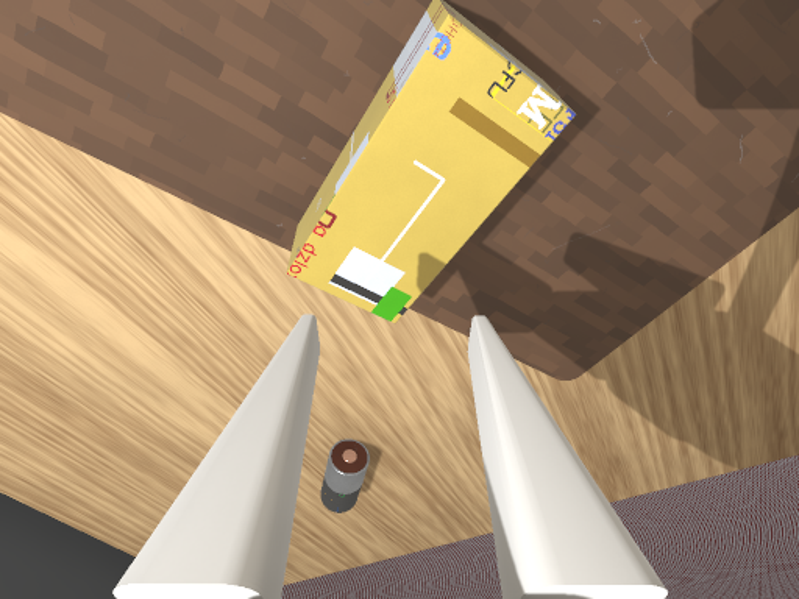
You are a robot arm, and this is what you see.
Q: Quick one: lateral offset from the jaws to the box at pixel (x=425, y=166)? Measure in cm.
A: right by 1.3cm
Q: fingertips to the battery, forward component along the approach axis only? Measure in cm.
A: 8.0cm
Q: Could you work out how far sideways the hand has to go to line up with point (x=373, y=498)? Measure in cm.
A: left by 2.3cm
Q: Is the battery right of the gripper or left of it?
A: left
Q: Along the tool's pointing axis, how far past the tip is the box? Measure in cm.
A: 7.7cm
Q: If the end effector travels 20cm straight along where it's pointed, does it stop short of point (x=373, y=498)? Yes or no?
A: no
